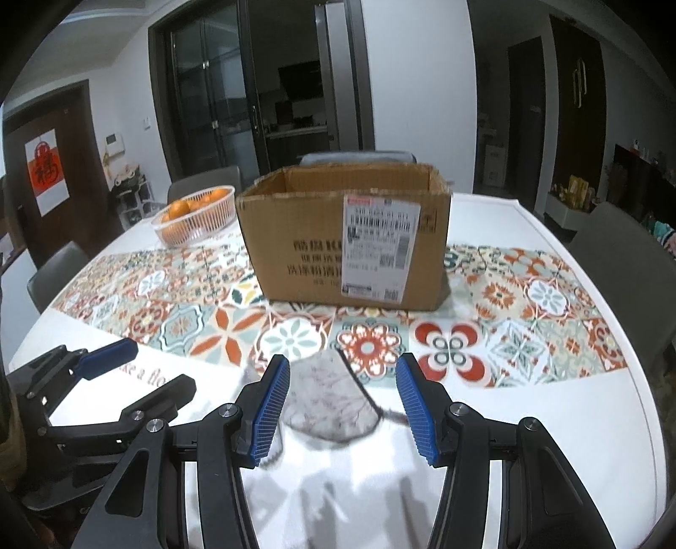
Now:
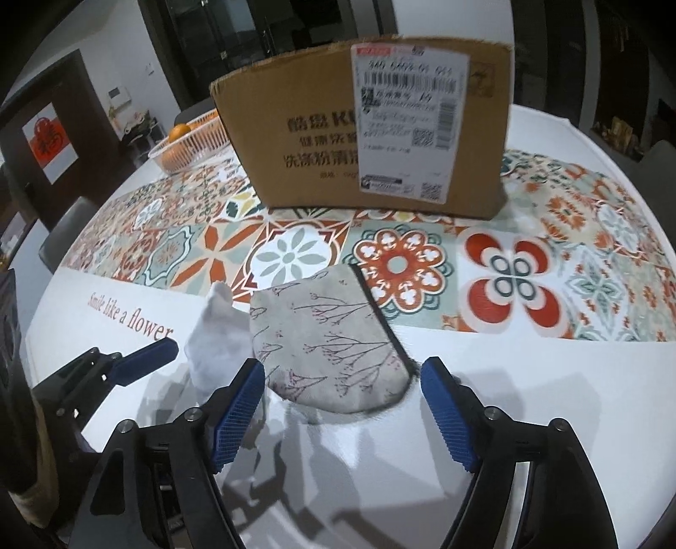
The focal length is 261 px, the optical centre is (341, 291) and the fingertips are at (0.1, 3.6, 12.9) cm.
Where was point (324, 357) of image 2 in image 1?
[324, 406]
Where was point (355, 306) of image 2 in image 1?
[341, 375]
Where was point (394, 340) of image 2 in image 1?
[367, 396]
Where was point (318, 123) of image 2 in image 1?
[315, 247]
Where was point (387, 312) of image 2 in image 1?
[362, 379]
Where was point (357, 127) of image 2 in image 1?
[343, 252]
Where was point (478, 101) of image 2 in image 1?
[425, 235]
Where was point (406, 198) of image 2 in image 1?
[373, 300]
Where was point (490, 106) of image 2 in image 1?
[433, 238]
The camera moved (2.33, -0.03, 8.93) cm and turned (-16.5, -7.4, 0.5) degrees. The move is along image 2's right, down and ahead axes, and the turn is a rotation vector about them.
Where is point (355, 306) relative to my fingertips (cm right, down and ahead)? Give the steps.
In image 1: (341, 375)
Lens distortion: small
With the camera's turn undone = (341, 375) rotated by (16.5, 7.4, -0.5) degrees = (375, 297)
Shift in x = 375 - 355 = 20 px
Pixels from centre = 375 - 341 = 34 px
Depth = (focal length * move right - pixels from centre * move ahead) / shift = (261 * 2.33 - 34 * 8.93) / 20 = (608.13 - 303.62) / 20 = 304.51 / 20 = 15.2 cm
Right of the camera = (x - centre x) * depth / focal length = (355 - 341) * 15.2 / 261 = 0.8 cm
Down from the camera = (y - centre y) * depth / focal length = (306 - 291) * 15.2 / 261 = 0.9 cm
Offset = (right, down, depth) - fingertips = (0.8, 0.9, 15.2) - (0.1, 3.6, 12.9) = (0.7, -2.7, 2.3) cm
Between the fingers? no
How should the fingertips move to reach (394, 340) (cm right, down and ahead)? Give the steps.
In image 1: (367, 396)
Lens distortion: too large to triangulate
Depth by eye ≈ 14.7 cm
Right of the camera = (x - centre x) * depth / focal length = (394 - 341) * 14.7 / 261 = 3.0 cm
Down from the camera = (y - centre y) * depth / focal length = (340 - 291) * 14.7 / 261 = 2.8 cm
Offset = (right, down, depth) - fingertips = (3.0, 2.8, 14.7) - (0.1, 3.6, 12.9) = (2.9, -0.8, 1.8) cm
Between the fingers? no
